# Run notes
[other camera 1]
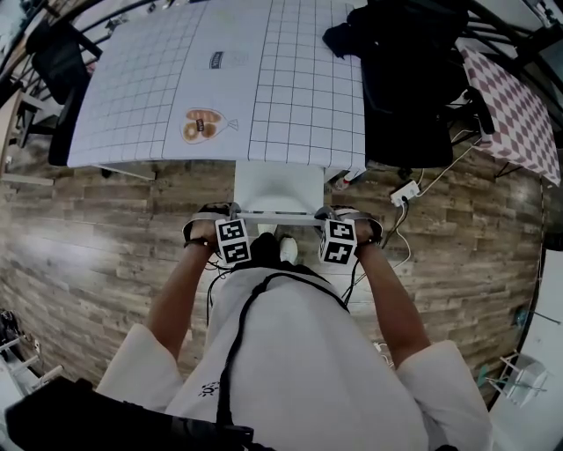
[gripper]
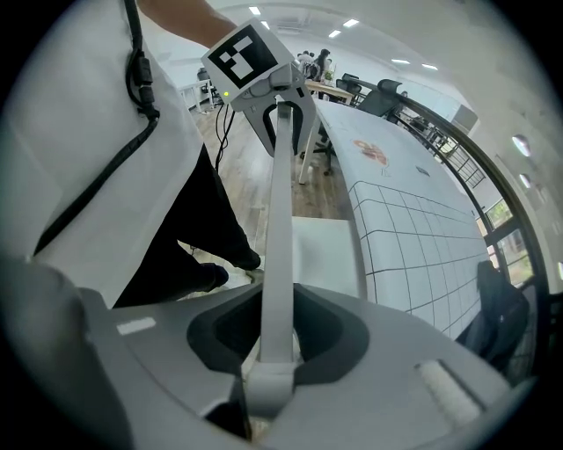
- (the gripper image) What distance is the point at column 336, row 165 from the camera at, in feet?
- 5.0 feet
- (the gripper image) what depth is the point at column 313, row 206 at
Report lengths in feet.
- 3.8 feet
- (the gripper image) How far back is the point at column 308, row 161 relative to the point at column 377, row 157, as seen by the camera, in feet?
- 2.4 feet
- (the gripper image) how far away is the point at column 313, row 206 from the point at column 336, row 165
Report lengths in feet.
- 2.5 feet
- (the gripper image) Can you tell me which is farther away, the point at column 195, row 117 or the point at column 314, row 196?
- the point at column 195, row 117
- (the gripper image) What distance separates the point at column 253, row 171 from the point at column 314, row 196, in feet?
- 2.2 feet
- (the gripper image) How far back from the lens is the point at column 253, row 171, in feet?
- 4.4 feet
